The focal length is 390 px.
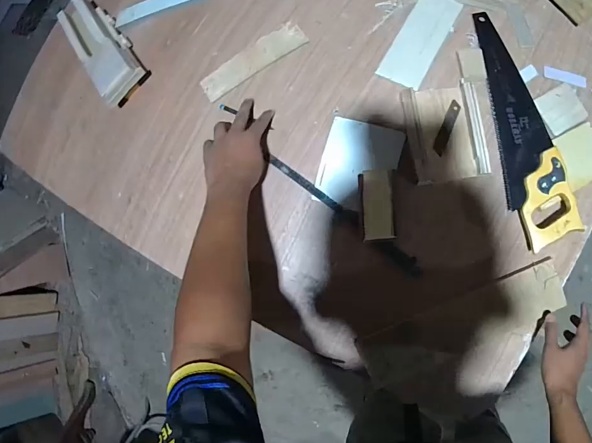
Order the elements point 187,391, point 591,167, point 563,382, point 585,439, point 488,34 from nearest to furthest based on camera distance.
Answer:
point 187,391 → point 585,439 → point 563,382 → point 591,167 → point 488,34

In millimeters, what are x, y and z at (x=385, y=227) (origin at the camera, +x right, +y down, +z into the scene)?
(126, 8, 548)

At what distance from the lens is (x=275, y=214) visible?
61.5 centimetres

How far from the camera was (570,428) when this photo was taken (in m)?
0.353

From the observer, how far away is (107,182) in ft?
2.247

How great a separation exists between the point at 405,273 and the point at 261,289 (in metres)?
0.230

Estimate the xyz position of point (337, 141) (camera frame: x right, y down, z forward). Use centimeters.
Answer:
(5.9, -12.3, 59.4)

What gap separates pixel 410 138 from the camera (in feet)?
1.858

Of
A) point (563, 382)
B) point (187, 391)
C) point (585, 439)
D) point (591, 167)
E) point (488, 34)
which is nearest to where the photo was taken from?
point (187, 391)

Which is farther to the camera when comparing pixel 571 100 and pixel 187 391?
pixel 571 100

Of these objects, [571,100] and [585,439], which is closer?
[585,439]

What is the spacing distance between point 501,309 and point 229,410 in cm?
45.3

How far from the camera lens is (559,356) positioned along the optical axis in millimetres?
439

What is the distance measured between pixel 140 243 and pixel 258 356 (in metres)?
0.865

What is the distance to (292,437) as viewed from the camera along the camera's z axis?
1.372 m

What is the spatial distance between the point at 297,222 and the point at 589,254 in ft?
4.173

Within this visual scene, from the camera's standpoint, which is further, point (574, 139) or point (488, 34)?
point (488, 34)

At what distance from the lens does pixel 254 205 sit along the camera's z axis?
2.038 ft

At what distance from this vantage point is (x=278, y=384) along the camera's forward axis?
137.5 cm

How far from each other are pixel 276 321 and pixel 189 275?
26.2 centimetres

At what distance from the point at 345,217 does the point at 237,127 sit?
211 millimetres

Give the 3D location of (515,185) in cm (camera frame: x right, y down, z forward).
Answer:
(32.5, -6.4, 52.5)

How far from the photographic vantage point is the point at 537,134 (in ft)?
1.692
